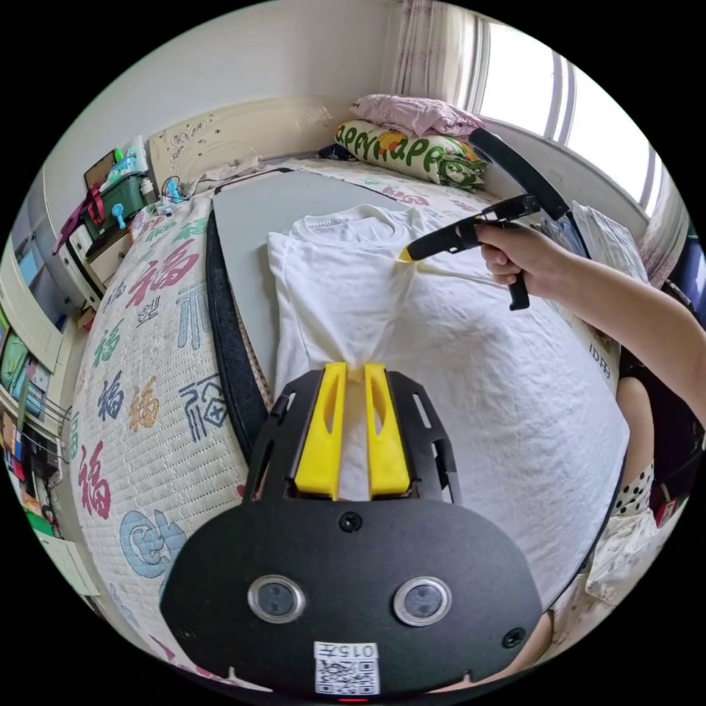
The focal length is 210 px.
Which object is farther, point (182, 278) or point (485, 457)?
point (182, 278)

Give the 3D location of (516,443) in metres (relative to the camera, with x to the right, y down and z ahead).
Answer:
(0.162, 0.083, 0.158)

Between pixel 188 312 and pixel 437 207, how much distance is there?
698mm

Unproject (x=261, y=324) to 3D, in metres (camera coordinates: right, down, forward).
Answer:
(-0.106, -0.041, 0.220)

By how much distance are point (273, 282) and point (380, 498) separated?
0.278m

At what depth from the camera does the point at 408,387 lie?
10.0cm

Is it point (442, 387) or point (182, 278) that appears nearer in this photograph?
point (442, 387)

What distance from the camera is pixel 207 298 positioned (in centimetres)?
26.3

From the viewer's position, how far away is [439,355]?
0.673 ft

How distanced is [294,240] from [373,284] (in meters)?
0.169

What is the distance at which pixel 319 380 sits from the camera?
0.345 ft

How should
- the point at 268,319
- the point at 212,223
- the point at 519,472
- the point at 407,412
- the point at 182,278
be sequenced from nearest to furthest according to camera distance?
the point at 407,412 → the point at 519,472 → the point at 268,319 → the point at 182,278 → the point at 212,223

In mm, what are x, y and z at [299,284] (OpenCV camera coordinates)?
(-68, -94, 243)

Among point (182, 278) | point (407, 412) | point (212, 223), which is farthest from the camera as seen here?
point (212, 223)

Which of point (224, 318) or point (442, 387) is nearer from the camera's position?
point (442, 387)

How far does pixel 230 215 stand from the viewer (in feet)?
1.374

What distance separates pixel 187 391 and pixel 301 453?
0.201 meters

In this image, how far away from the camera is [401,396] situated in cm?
9.5

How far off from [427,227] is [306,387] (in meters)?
0.427

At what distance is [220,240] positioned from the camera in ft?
1.097

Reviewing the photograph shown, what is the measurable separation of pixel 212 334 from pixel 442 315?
0.941 ft

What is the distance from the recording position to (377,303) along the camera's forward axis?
24.0 centimetres

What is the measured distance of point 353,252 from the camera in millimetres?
298
